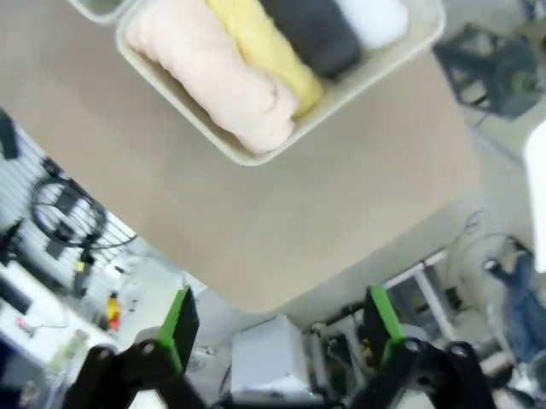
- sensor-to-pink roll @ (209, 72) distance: 28 centimetres
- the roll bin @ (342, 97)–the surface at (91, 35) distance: 37 centimetres
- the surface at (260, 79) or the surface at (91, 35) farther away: the surface at (91, 35)
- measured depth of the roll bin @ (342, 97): 29 centimetres
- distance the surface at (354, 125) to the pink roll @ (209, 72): 26 centimetres
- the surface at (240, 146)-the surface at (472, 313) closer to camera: the surface at (240, 146)
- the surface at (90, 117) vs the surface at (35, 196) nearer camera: the surface at (90, 117)
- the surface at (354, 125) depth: 45 centimetres
